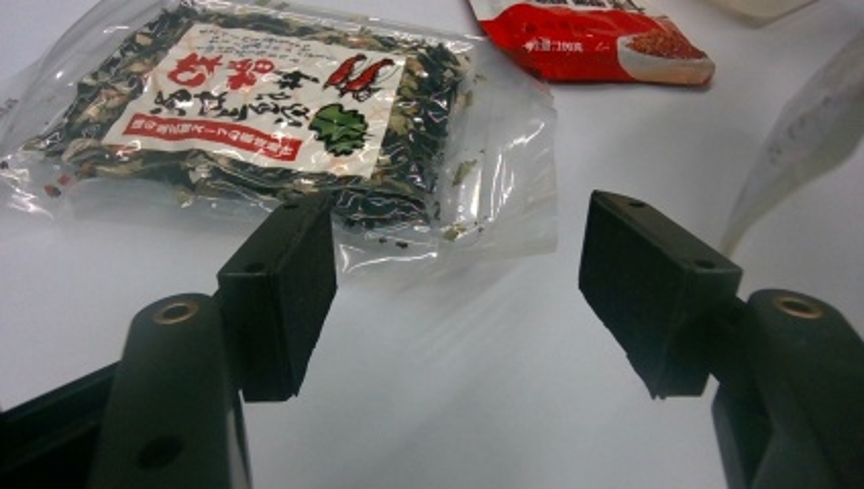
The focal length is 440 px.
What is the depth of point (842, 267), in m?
0.208
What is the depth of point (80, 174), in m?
0.181
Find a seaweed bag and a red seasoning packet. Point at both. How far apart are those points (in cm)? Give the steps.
Seaweed bag: pixel (249, 104), depth ≈ 20.7 cm
Red seasoning packet: pixel (573, 39), depth ≈ 25.8 cm
Offset in the image plane ≈ 17.7 cm
Depth offset = 25.8 - 20.7 = 5.1 cm
Distance = √(offset in the image plane² + depth offset²) = √(17.7² + 5.1²) = 18.4 cm
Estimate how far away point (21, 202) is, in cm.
17.7
